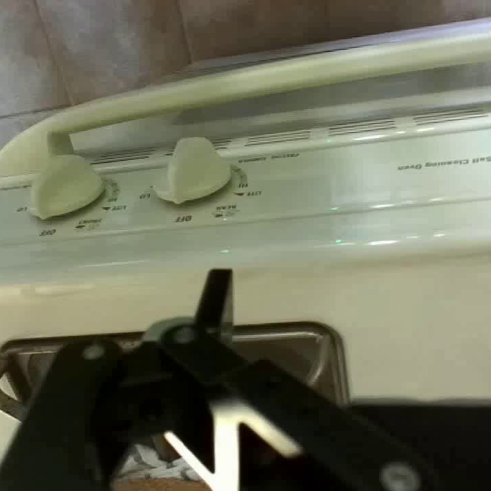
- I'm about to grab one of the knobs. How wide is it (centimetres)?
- It measures about 3.7 centimetres.
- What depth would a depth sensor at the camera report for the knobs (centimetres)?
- 31.6 centimetres, roughly.
